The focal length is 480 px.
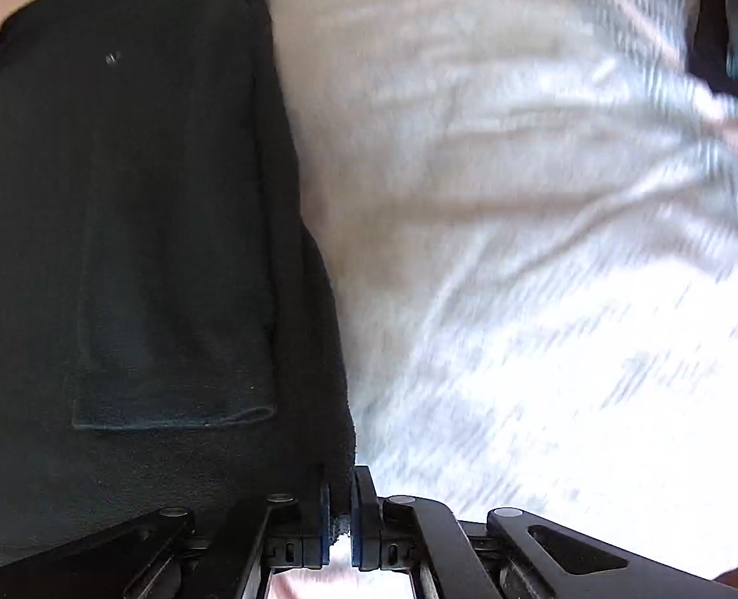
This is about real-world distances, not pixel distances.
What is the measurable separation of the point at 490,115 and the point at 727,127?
6.05 inches

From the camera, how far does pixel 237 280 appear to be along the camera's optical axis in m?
0.194

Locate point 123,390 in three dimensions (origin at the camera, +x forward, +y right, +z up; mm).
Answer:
(186, -104, -36)

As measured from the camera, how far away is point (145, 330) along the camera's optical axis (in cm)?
19.4

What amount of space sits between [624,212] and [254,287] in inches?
6.94

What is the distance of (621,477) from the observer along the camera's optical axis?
0.587 feet

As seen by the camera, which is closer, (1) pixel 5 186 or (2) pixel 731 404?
(2) pixel 731 404

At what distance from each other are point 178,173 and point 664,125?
10.36 inches

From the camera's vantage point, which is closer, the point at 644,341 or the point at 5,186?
the point at 644,341

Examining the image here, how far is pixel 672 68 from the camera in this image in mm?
241

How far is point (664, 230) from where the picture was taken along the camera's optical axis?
207mm

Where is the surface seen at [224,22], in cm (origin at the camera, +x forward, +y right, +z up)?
(27.3, -9.0, 18.6)

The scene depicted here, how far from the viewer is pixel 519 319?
203 millimetres

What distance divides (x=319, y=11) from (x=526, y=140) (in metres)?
0.177

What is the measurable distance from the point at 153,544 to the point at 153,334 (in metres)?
0.137

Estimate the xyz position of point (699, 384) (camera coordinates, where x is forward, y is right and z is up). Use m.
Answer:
(0.182, 0.151, -0.033)

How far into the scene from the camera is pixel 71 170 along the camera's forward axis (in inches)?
9.92

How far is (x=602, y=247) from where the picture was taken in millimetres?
208

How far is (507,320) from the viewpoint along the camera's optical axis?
0.667 ft

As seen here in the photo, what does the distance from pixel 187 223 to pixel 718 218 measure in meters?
0.265
